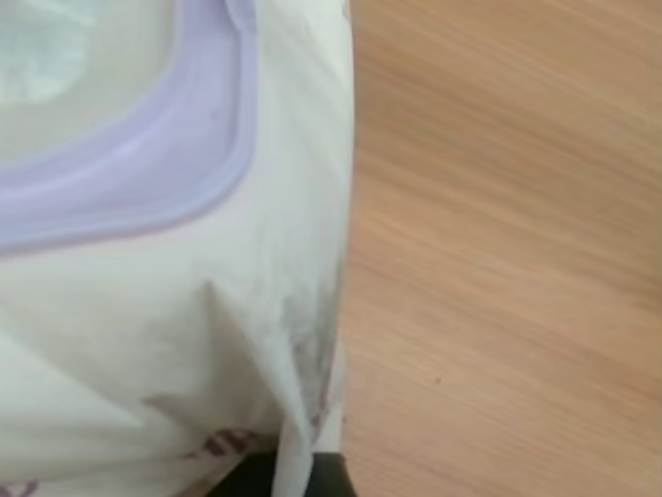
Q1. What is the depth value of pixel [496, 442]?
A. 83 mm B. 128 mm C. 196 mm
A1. C.

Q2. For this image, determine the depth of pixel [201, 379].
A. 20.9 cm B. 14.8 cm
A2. B.

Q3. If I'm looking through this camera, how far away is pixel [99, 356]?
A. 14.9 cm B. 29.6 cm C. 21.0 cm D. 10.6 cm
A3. A.

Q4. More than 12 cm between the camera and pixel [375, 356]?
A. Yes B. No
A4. A.

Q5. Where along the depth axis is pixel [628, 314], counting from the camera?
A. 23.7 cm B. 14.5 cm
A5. A.

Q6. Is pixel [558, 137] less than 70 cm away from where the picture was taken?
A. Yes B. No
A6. A.

